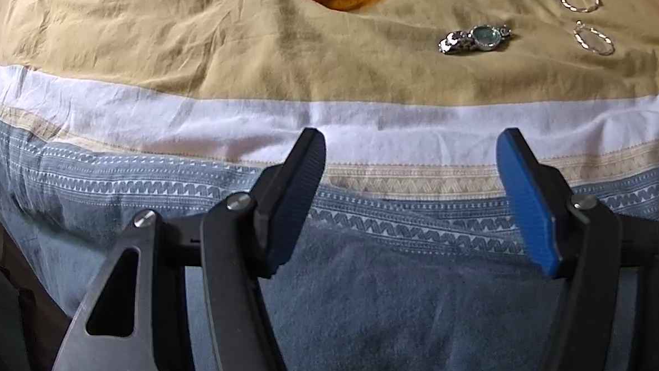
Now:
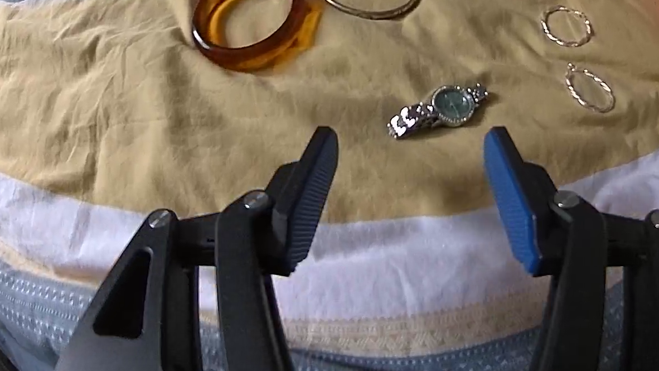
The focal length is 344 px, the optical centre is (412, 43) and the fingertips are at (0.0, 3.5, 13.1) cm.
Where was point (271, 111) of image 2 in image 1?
[359, 28]
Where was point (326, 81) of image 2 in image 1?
[397, 18]
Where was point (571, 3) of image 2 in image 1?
out of view
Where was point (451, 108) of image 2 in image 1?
[484, 38]
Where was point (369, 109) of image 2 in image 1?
[427, 34]
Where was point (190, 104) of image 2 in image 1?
[297, 26]
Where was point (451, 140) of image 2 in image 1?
[483, 57]
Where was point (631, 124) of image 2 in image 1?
[629, 70]
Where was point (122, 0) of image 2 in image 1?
out of view
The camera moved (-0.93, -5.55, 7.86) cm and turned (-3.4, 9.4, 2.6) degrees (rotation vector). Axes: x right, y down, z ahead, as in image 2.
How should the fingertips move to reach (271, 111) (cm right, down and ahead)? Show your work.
Same point in image 1: (359, 28)
Lens distortion: small
Without the rotation = (359, 28) rotated by (3.4, -9.4, -2.6) degrees = (298, 10)
Parallax in y = 10 - 111 = -101 px
Pixels from centre = 10 - 43 = -33 px
Depth = (focal length * move down - pixels from centre * move ahead) / parallax = (344 * (-5.55) - (-33) * 7.86) / (-101) = (-1909.2 - (-259.38)) / (-101) = -1649.82 / (-101) = 16.3 cm
Right of the camera ~ -7.2 cm
Down from the camera ~ 3.5 cm
Offset = (right, down, depth) - fingertips = (-7.2, 3.5, 16.3) - (0.0, 3.5, 13.1) = (-7.2, 0.0, 3.2) cm
Is that point where the fingertips would close? no
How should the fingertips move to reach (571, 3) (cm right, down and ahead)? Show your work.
Same point in image 1: out of view, so can't triangulate
Estimated depth ~ 25.5 cm
Right of the camera ~ 12.8 cm
Down from the camera ~ -3.3 cm
Offset = (right, down, depth) - fingertips = (12.8, -3.3, 25.5) - (0.0, 3.5, 13.1) = (12.8, -6.8, 12.4) cm
Is that point where the fingertips would close? no
